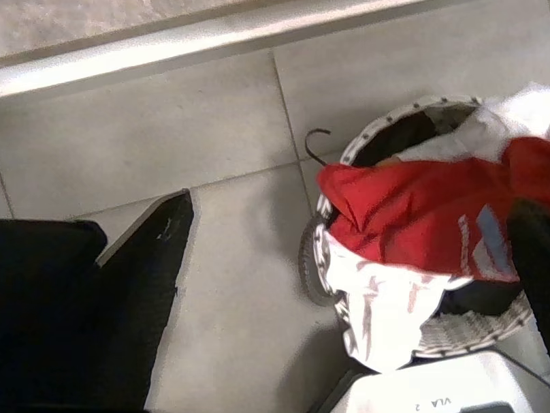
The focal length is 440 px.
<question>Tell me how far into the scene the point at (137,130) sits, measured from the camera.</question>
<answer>37.4 in</answer>
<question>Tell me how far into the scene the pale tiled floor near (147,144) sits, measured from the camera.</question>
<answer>37.5 in</answer>
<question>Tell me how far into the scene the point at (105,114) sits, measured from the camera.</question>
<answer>37.3 in</answer>
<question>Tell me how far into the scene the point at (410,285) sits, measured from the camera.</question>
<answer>24.1 in</answer>
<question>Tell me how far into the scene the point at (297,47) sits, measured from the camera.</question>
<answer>36.9 in</answer>
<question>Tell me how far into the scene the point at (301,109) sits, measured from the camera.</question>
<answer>37.1 in</answer>
